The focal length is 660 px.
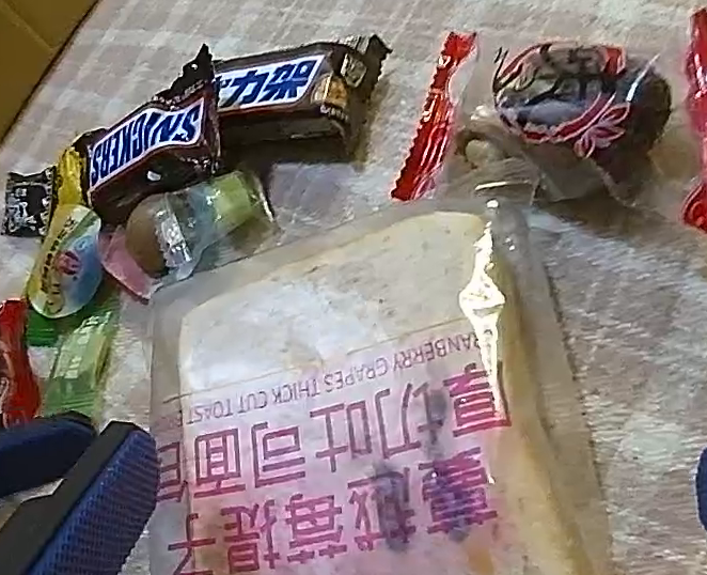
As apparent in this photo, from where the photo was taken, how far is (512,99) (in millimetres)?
146

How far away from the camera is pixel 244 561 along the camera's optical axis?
0.390ft

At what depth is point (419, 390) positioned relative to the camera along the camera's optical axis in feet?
0.406

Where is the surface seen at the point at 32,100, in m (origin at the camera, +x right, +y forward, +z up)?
(-0.176, 0.314, 0.097)

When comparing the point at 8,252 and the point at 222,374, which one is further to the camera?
the point at 8,252

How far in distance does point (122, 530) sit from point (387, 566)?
0.150 feet

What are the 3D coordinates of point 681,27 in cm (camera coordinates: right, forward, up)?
(9.4, 16.1, 7.5)

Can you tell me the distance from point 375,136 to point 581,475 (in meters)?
0.115

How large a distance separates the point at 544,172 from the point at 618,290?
0.033m

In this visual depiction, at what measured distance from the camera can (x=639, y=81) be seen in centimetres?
12.9

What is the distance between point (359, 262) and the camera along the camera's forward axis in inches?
5.71

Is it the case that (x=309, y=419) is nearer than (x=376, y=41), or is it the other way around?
(x=309, y=419)

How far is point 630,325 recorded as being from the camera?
140 mm

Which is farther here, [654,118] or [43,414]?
[43,414]

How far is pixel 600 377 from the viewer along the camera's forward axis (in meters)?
0.139

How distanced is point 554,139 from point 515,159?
1.5 cm

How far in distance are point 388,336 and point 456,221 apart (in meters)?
0.029

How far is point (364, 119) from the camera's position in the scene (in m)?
0.200

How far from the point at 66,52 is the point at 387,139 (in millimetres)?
225

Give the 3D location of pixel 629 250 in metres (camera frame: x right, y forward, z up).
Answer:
(0.066, 0.146, 0.008)

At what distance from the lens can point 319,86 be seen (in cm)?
18.4

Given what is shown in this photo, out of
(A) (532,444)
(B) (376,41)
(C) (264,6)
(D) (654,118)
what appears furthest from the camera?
(C) (264,6)

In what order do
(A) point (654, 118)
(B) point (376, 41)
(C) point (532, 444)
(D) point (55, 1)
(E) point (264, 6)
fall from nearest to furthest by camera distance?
(C) point (532, 444) → (A) point (654, 118) → (B) point (376, 41) → (E) point (264, 6) → (D) point (55, 1)
